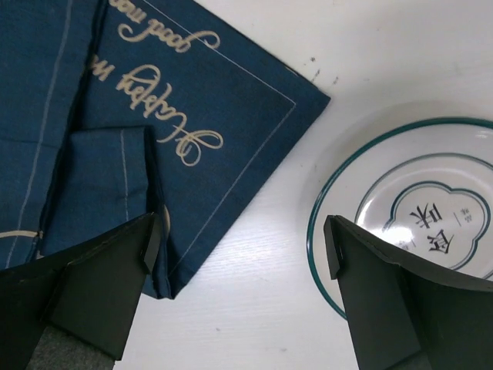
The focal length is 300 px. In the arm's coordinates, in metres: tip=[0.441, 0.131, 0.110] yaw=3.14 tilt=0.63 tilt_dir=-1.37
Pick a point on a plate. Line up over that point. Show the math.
Plate: pixel (417, 186)
Where the gripper would land: (264, 178)
Gap right in the picture ≈ 0.114 m
Gap up in the picture ≈ -0.003 m
Picture right, in the arm's axes = (cos(yaw), sin(yaw)) = (cos(3.14), sin(3.14)) = (-1.000, 0.002)
Picture up, in the arm's axes = (-sin(yaw), cos(yaw)) = (-0.002, -1.000)
Move = gap right × picture right + gap up × picture up = 0.114 × (-1.000, 0.002) + (-0.003) × (-0.002, -1.000) = (-0.114, 0.003) m
Goal = tip + move = (0.441, 0.131) + (-0.114, 0.003) = (0.327, 0.134) m
Distance to move = √((-0.114)² + 0.003²) = 0.114 m
Already lined up (within 0.02 m)? 0.114 ≥ 0.02, so no
